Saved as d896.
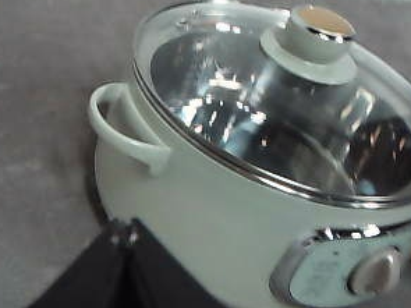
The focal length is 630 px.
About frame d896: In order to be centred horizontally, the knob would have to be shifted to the left.
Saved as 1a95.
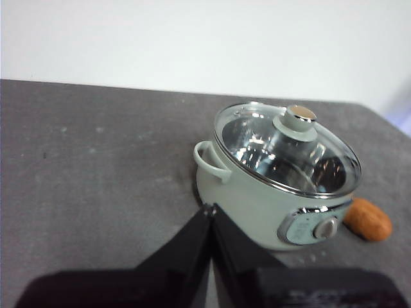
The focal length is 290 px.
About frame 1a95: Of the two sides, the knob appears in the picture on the right.
